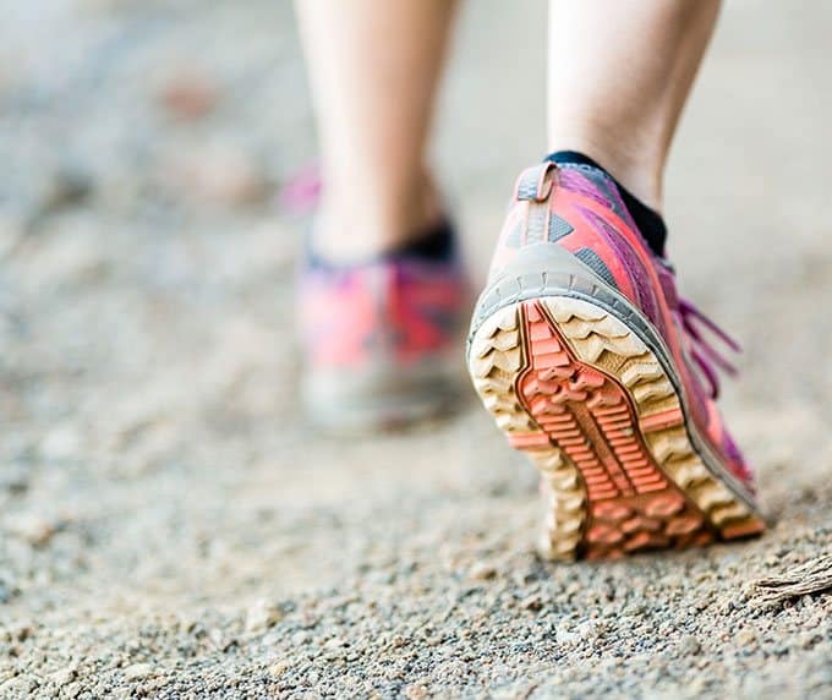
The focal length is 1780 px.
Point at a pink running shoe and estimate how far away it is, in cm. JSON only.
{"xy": [603, 375], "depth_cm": 77.9}
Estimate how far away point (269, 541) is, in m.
1.054
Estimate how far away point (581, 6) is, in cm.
83.3
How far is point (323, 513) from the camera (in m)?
1.101
